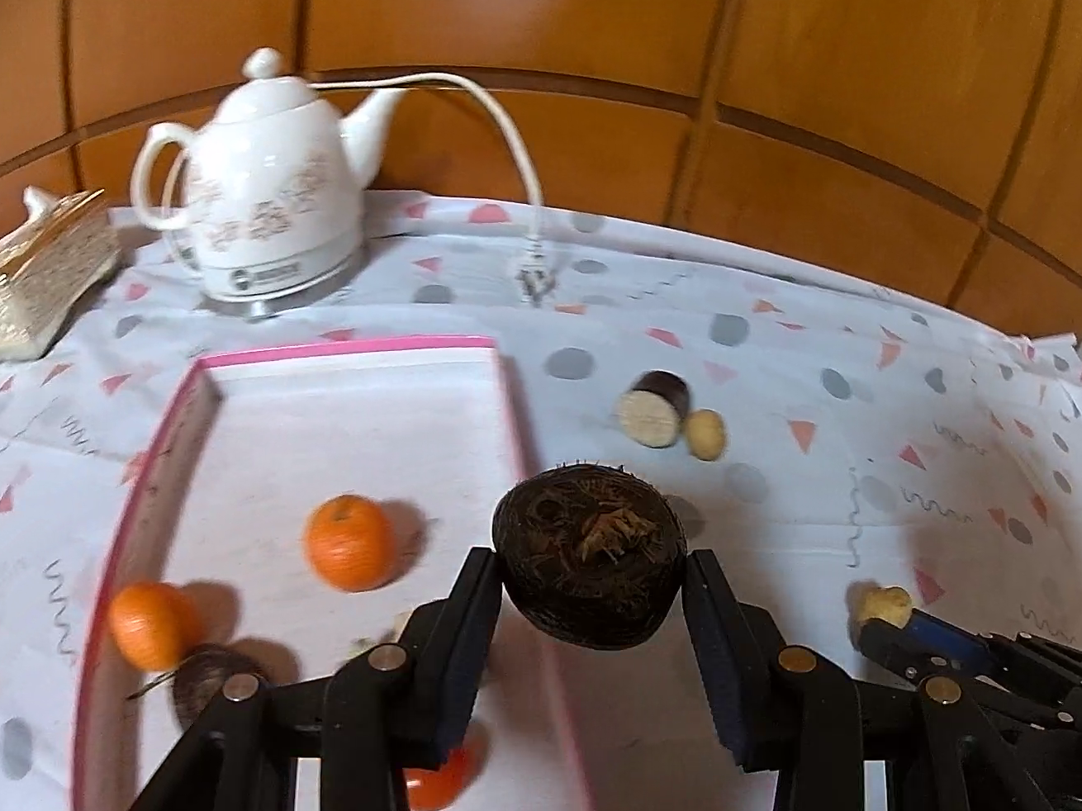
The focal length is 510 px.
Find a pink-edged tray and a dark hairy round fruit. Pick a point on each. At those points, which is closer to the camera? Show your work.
Pink-edged tray: at (347, 351), depth ≈ 26.4 cm
Dark hairy round fruit: at (590, 557), depth ≈ 11.3 cm
Compare the depths: 11.3 < 26.4
Closer: dark hairy round fruit
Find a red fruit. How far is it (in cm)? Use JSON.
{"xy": [442, 780], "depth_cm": 12.5}
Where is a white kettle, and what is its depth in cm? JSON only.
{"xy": [268, 198], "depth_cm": 27.0}
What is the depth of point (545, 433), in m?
0.275
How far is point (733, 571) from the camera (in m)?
0.230
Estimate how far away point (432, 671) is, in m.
0.077
